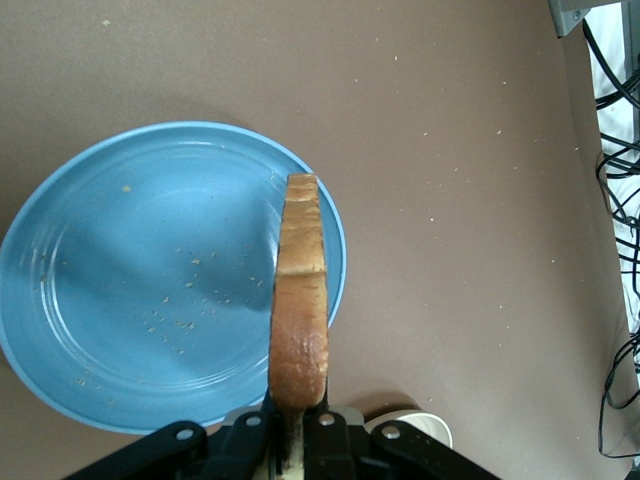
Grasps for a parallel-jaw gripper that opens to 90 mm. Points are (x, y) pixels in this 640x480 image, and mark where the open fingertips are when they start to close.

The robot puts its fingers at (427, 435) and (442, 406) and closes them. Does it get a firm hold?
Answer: Yes

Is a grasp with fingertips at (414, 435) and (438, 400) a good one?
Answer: Yes

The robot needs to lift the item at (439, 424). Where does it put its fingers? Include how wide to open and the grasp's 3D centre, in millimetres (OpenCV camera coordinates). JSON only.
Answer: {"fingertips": [[418, 434], [440, 404]], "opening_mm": 41, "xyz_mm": [117, 194, 426]}

